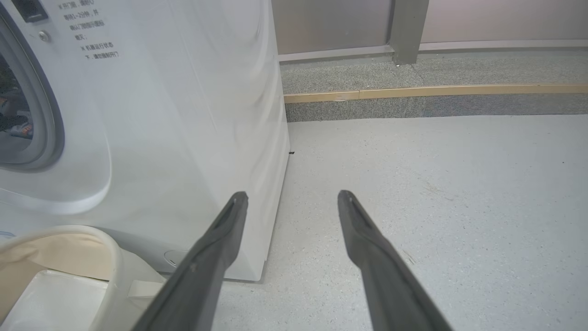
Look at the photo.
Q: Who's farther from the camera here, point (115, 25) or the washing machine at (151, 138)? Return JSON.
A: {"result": "washing machine at (151, 138)"}
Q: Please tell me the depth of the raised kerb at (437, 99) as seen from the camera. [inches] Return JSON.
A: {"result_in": 31.3}
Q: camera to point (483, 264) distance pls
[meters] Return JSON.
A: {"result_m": 0.437}
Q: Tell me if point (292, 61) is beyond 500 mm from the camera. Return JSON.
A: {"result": true}
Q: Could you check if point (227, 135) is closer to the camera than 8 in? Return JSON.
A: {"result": false}
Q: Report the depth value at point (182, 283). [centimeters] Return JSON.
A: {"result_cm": 6.2}
